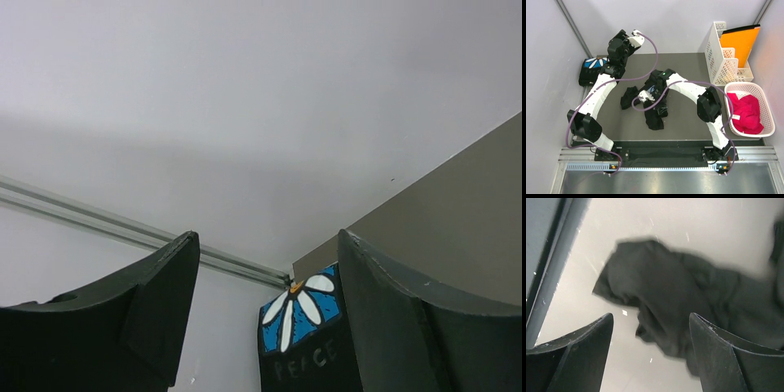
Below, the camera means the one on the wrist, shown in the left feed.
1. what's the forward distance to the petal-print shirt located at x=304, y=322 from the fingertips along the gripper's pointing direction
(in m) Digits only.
0.096
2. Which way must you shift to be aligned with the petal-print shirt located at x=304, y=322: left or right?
right
